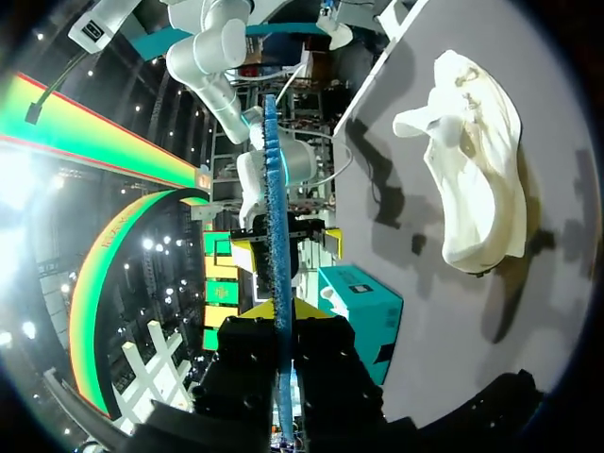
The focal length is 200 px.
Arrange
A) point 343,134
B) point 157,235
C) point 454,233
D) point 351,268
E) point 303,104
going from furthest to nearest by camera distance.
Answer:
point 157,235
point 303,104
point 343,134
point 351,268
point 454,233

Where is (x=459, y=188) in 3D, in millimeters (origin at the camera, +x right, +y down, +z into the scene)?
(189, -44, 170)

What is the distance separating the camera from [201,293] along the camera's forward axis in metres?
6.22

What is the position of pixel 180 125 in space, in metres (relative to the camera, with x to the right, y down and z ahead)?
(-3.480, -3.059, 4.760)

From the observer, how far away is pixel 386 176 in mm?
472

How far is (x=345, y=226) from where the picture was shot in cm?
83.2

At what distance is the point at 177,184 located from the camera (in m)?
4.45

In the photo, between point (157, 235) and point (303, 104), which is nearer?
point (303, 104)

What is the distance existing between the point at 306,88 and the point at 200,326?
7.44 metres

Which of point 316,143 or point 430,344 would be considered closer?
point 430,344

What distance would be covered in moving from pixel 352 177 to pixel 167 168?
4.76 m

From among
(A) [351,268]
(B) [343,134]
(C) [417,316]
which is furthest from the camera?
(B) [343,134]

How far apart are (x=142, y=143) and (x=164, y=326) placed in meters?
4.70

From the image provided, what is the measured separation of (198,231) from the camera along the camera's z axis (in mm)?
6106

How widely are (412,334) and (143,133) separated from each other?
18.389ft

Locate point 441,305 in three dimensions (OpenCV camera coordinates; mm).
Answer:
(256, 140, 262)

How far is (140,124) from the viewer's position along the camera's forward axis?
10.567ft

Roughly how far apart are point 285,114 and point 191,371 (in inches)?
283.53

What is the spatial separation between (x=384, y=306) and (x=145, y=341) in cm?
564.8

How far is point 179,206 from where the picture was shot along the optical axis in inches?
213.82

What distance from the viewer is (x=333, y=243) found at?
9.01 inches

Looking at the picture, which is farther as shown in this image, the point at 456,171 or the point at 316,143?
the point at 316,143

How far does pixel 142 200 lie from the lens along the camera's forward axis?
3749mm
